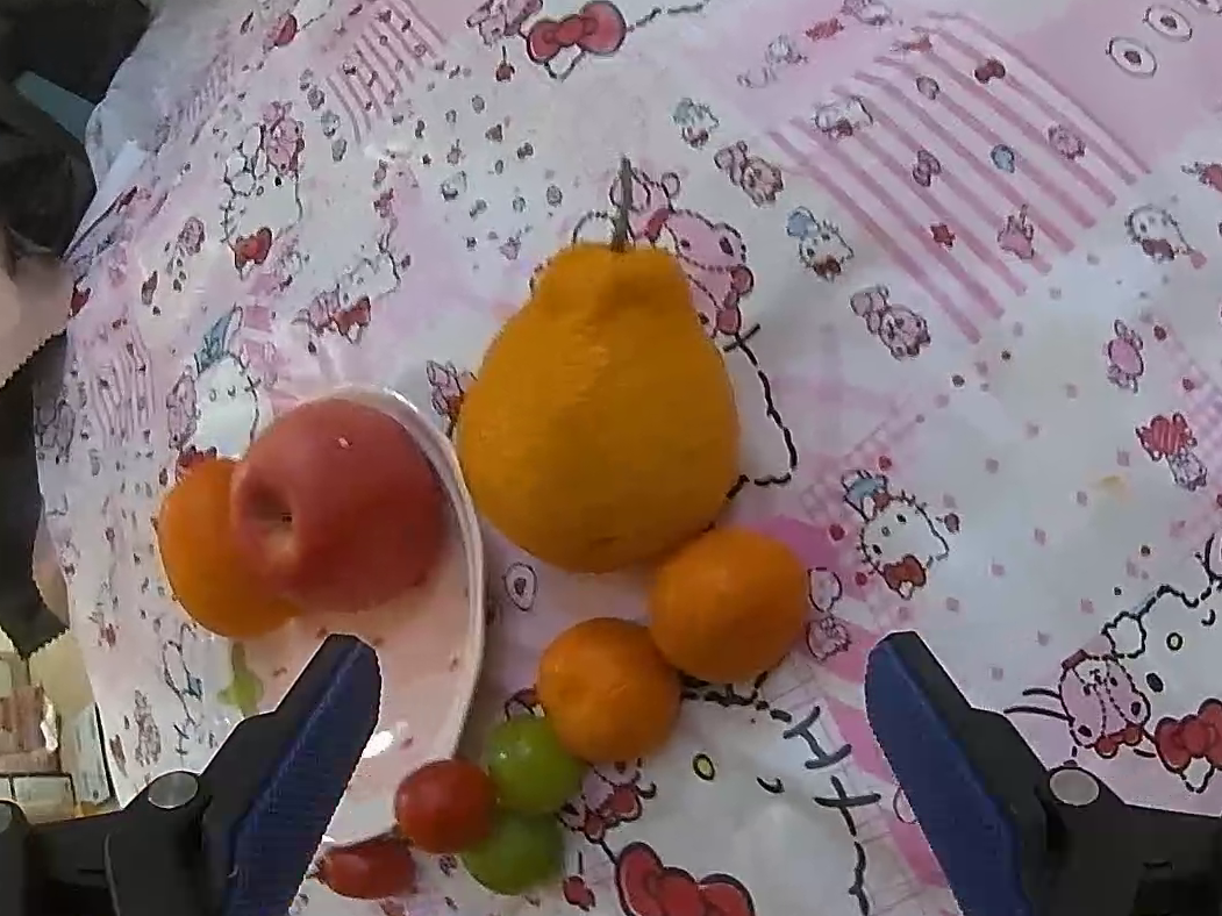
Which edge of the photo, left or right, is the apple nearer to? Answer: left
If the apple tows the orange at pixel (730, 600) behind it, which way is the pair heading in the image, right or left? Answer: left
